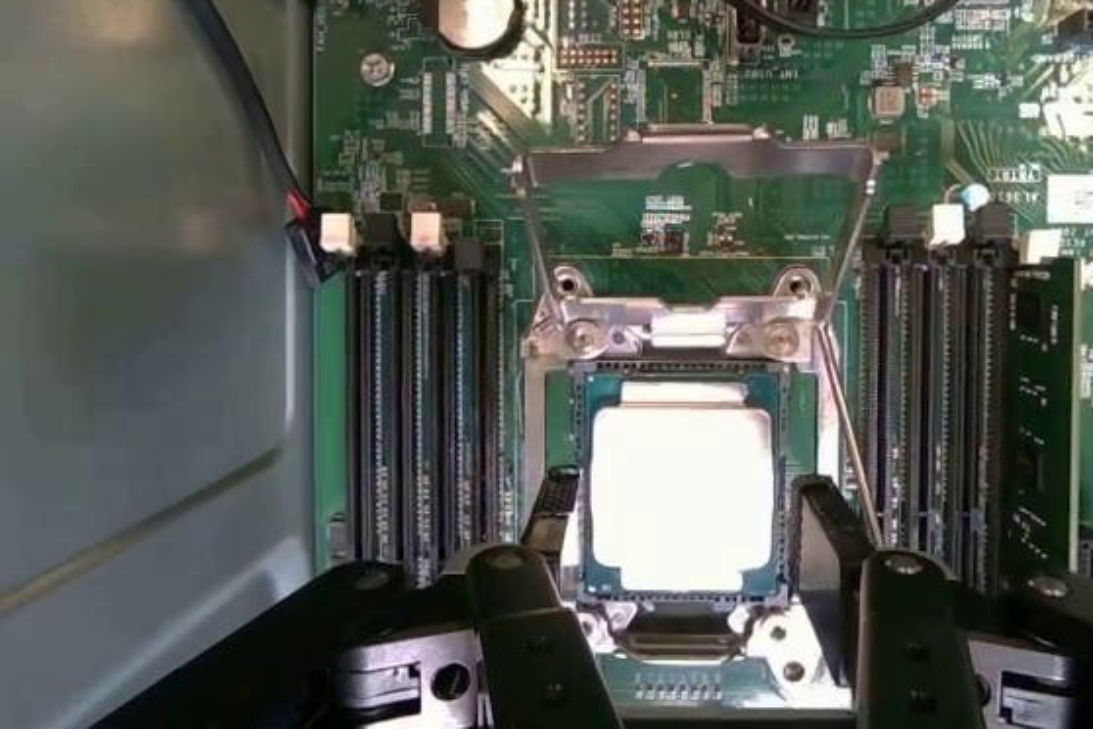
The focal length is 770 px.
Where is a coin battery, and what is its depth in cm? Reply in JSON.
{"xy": [475, 2], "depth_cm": 18.2}
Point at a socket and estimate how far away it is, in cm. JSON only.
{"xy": [678, 332], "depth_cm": 18.1}
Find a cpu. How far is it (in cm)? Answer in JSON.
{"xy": [682, 496], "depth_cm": 18.0}
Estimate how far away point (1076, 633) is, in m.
0.090
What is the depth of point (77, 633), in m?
0.116
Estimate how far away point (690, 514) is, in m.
0.180
